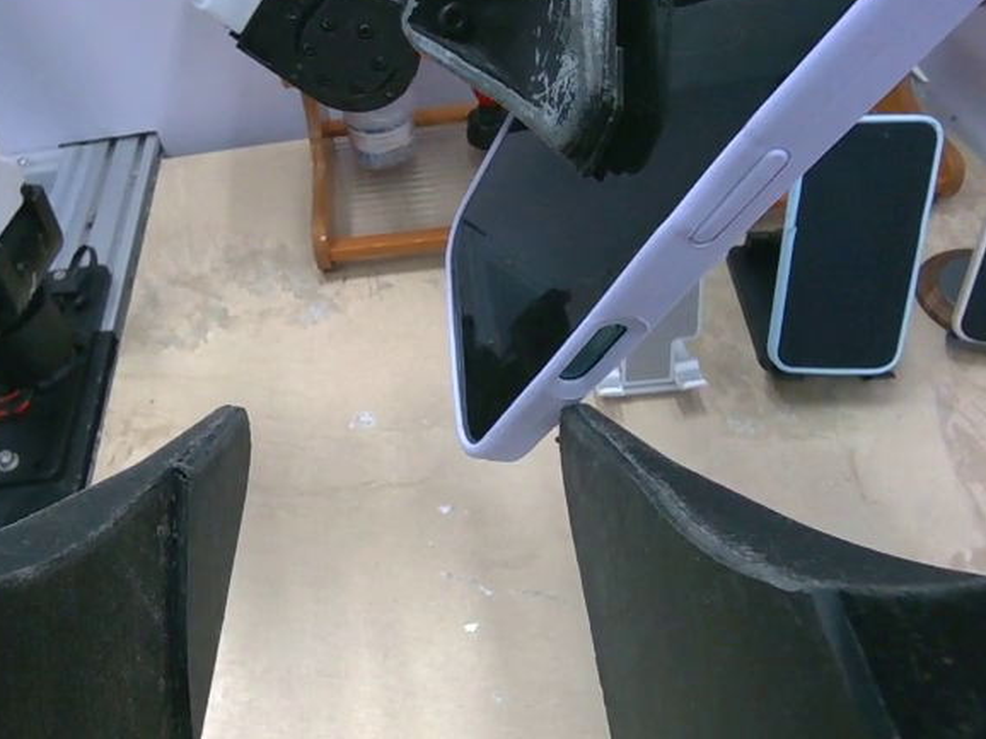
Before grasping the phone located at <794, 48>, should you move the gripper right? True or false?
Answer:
true
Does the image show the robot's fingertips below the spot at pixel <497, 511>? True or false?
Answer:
false
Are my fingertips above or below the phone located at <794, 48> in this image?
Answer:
below
